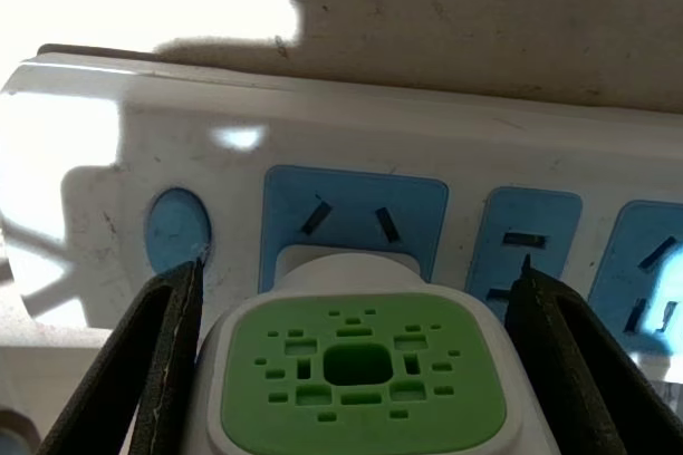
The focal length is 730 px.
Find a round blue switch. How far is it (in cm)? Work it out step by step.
Pixel: (178, 223)
Endpoints: (146, 239), (207, 214)
Apparent size = sqrt((207 - 146)^2 + (239 - 214)^2) = 66 px
Real size: about 1.3 cm
Distance = focal length * real size / apparent size = 730 * 1.3 / 66 = 14.4 cm
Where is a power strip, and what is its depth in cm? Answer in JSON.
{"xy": [679, 212], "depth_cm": 13.7}
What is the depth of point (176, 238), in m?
0.142
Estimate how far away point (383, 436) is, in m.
0.081
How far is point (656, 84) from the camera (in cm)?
15.4
